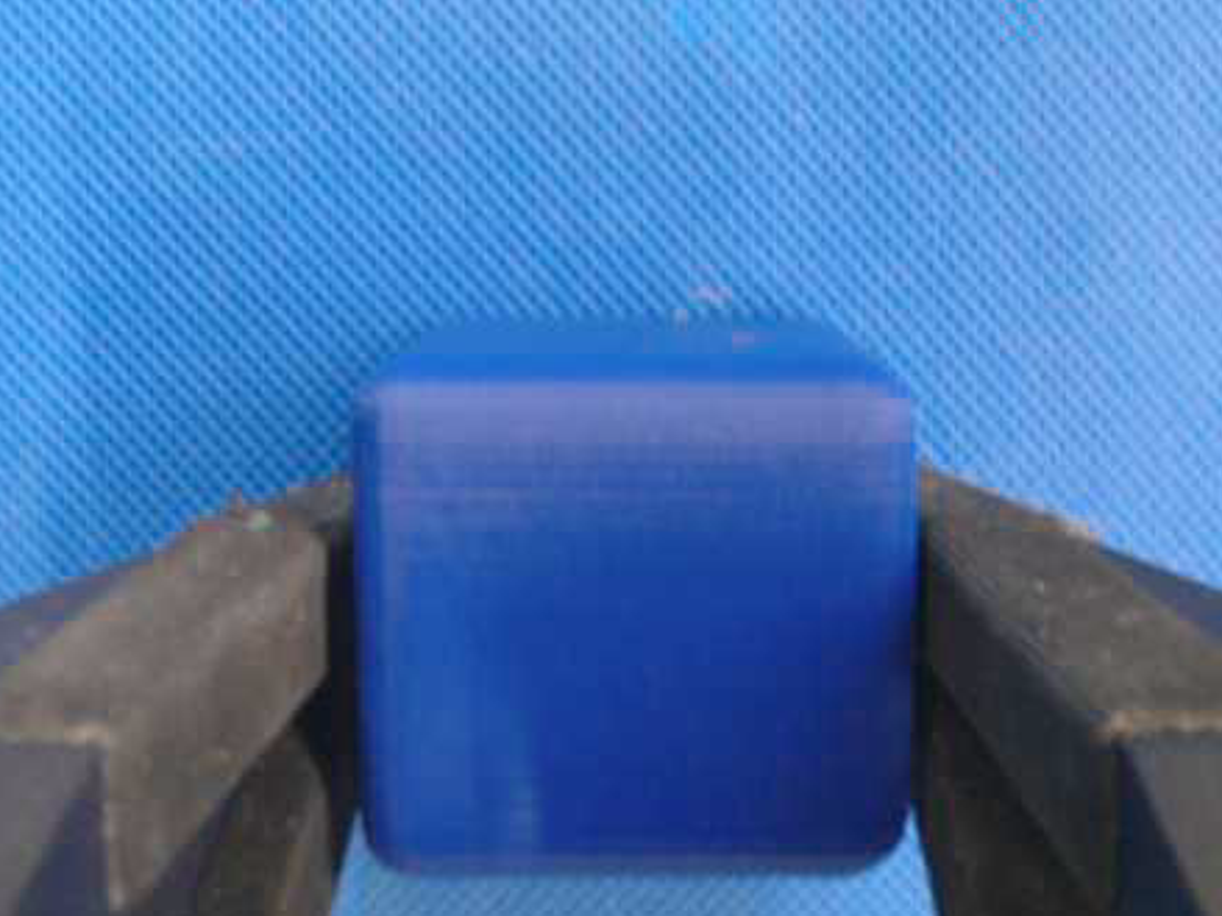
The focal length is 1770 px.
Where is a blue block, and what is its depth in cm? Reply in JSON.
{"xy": [633, 538], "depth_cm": 13.2}
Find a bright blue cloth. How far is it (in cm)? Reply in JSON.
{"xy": [1103, 93], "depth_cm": 16.4}
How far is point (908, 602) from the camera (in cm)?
13.3
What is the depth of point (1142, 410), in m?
0.170
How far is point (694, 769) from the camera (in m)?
0.134
